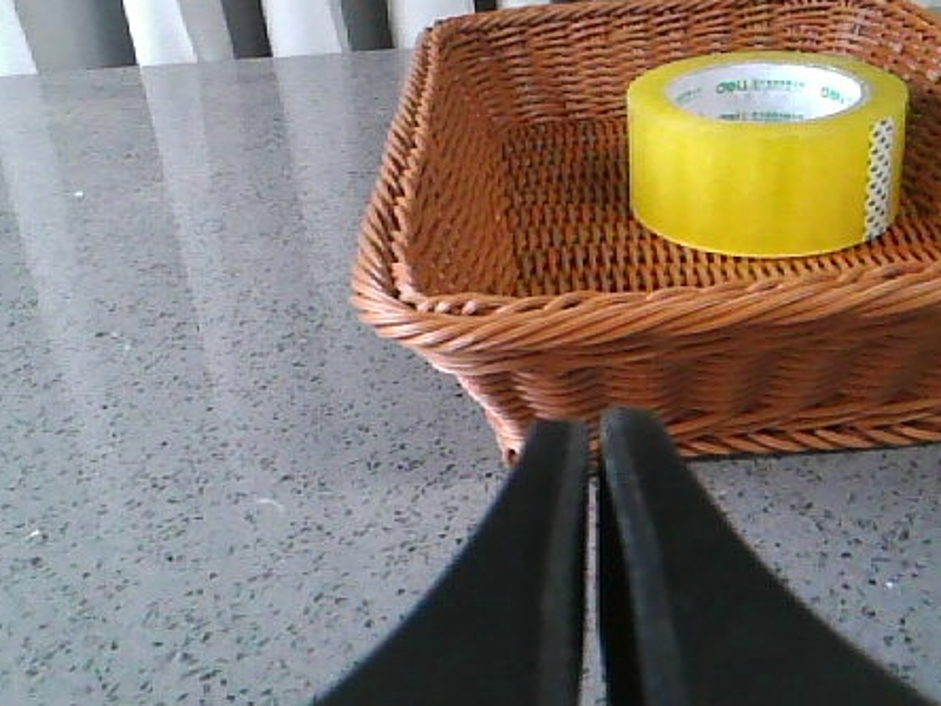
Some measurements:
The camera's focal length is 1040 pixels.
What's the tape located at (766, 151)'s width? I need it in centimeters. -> Around 10.7 centimeters.
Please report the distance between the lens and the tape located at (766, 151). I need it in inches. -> Around 14.9 inches.
